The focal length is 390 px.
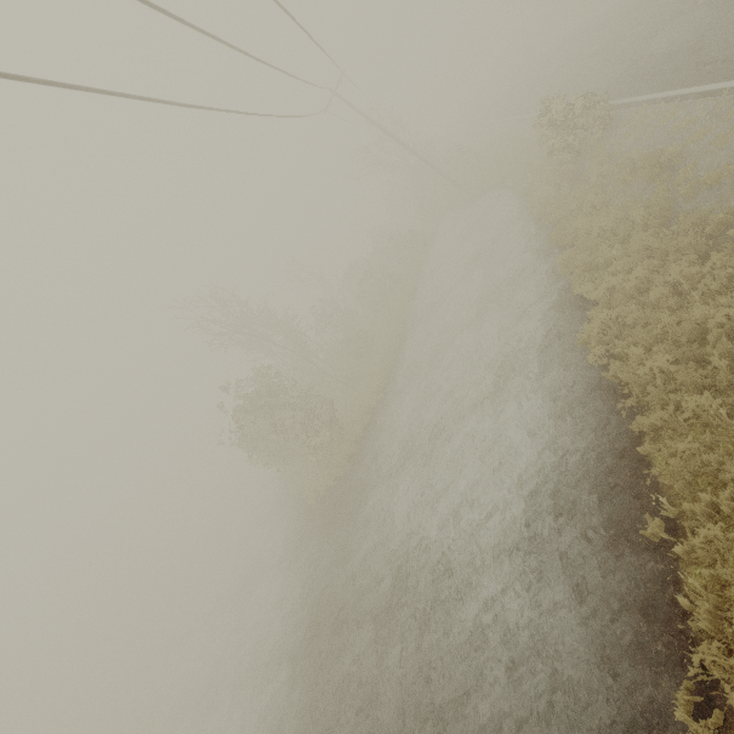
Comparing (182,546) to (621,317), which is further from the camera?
(182,546)

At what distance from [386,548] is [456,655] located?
15.2 feet

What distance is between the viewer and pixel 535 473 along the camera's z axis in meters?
9.28

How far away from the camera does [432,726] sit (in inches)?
310

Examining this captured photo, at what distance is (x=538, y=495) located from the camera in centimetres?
886

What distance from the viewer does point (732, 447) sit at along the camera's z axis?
19.9ft

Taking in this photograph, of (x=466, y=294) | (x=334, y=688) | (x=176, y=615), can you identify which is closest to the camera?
(x=334, y=688)

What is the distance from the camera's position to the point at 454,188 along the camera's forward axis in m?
33.3

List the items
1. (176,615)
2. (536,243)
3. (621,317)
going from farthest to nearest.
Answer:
(176,615), (536,243), (621,317)

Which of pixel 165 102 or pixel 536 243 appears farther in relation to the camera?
pixel 536 243

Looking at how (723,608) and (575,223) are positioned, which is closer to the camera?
(723,608)

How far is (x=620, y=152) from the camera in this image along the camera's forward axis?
13.5 meters

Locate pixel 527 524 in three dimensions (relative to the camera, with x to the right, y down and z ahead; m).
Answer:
(3.58, 3.51, 8.68)

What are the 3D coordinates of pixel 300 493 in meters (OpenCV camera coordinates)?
(-4.06, 7.71, 23.82)

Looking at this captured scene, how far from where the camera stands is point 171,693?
24.7 m

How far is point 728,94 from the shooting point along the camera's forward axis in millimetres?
10262

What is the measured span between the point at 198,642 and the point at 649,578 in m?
29.0

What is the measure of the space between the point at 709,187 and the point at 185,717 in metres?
30.2

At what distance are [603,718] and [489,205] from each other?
24.0 meters

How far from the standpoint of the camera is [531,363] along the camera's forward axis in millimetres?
11722

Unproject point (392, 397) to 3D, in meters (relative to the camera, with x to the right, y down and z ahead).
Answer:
(1.31, 1.53, 19.73)

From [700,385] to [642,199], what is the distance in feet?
23.3
